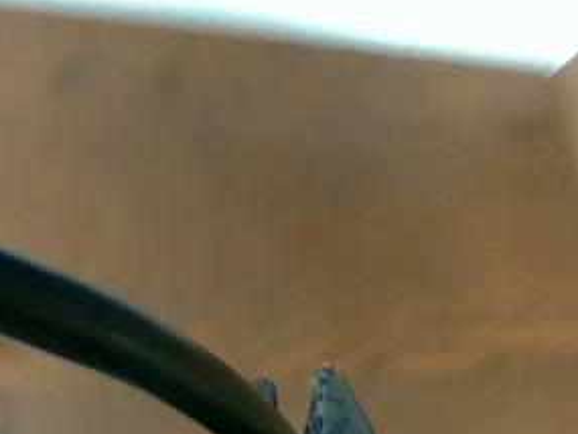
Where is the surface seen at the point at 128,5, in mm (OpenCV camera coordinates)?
(-152, -201, 619)

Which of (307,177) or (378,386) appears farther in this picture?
(307,177)

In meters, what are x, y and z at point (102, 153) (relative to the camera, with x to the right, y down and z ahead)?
(-0.162, -0.056, 0.571)

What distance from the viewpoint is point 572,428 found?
596mm

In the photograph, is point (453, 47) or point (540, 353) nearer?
point (540, 353)

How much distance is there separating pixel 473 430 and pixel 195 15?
1.517 feet

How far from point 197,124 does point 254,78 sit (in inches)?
3.19

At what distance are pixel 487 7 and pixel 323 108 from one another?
197mm

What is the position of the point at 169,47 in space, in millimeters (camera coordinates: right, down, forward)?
(-115, -163, 632)

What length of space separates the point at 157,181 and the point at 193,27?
6.90 inches

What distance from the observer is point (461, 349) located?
0.595 metres

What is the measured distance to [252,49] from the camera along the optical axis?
25.95 inches

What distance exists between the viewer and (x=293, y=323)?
0.559 m

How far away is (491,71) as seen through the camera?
0.743m

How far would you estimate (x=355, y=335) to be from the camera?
57.1 cm

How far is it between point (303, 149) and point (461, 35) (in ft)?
0.738

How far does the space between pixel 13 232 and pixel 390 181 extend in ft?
1.131

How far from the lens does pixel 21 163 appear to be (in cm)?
54.6

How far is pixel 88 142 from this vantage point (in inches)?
22.46

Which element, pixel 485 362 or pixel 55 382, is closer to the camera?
pixel 55 382

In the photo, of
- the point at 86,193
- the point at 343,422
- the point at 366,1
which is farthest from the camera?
the point at 366,1

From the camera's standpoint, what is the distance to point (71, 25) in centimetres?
61.2

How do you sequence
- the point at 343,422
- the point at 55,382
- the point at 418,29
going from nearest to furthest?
the point at 343,422 → the point at 55,382 → the point at 418,29
